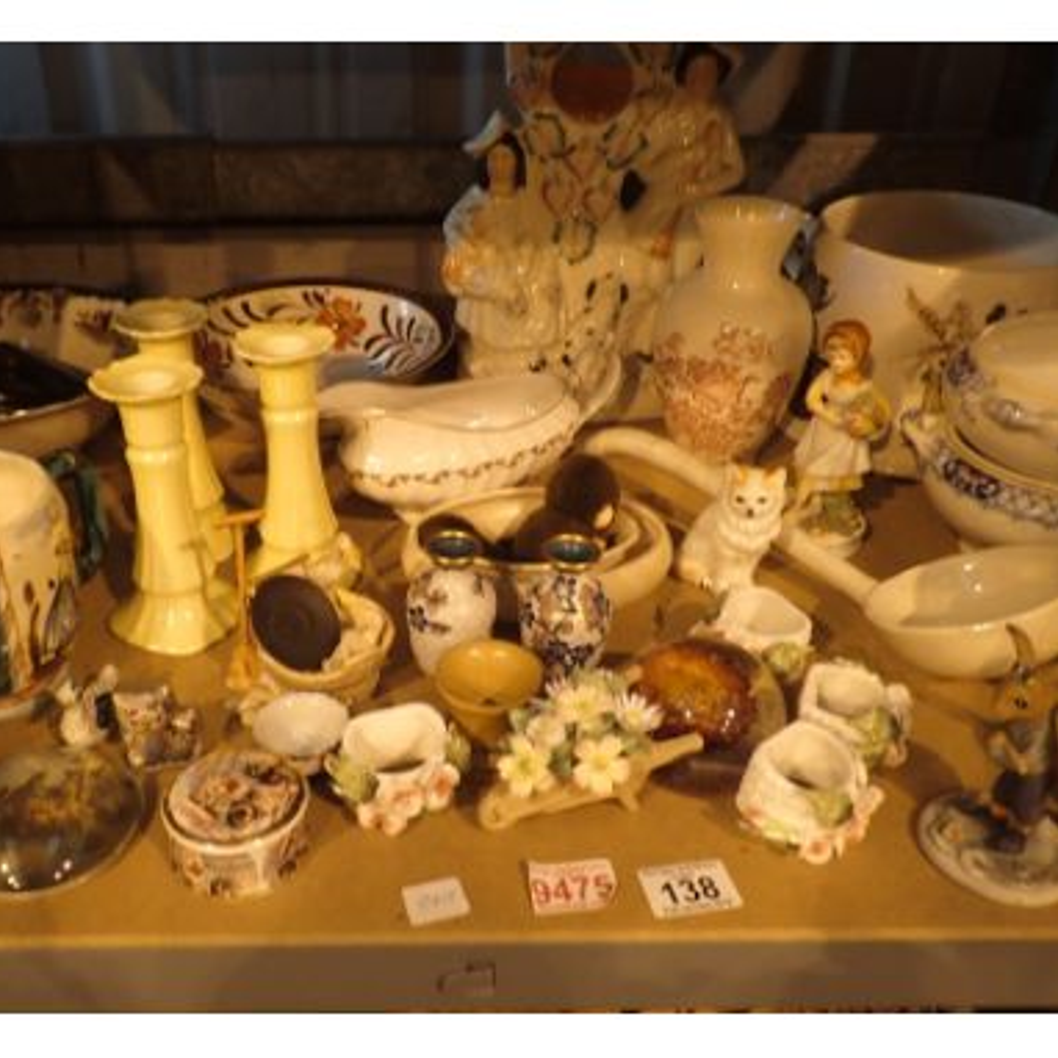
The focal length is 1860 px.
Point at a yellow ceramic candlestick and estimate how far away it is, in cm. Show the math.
Position in the image: (164, 513)
Edges: (142, 355), (184, 652)
Apparent size = √((184 − 142)² + (652 − 355)²) = 300 px
Real size ≈ 17.1 cm
Depth = focal length × real size / apparent size = 1860 × 17.1 / 300 = 106.0 cm
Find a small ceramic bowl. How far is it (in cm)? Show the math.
Position in the image: (513, 508)
Edges: (408, 527), (671, 558)
Apparent size = √((671 − 408)² + (558 − 527)²) = 265 px
Real size ≈ 15.9 cm
Depth = focal length × real size / apparent size = 1860 × 15.9 / 265 = 111.6 cm
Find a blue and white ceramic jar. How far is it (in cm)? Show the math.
Position in the image: (450, 599)
Edges: (430, 674), (466, 533)
Apparent size = √((466 − 430)² + (674 − 533)²) = 146 px
Real size ≈ 8.1 cm
Depth = focal length × real size / apparent size = 1860 × 8.1 / 146 = 103.2 cm
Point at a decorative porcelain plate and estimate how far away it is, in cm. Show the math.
Position in the image: (333, 306)
Edges: (198, 344), (450, 325)
Apparent size = √((450 − 198)² + (344 − 325)²) = 253 px
Real size ≈ 17.6 cm
Depth = focal length × real size / apparent size = 1860 × 17.6 / 253 = 129.4 cm
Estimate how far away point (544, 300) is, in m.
1.230
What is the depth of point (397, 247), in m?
1.654
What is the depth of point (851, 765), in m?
0.945
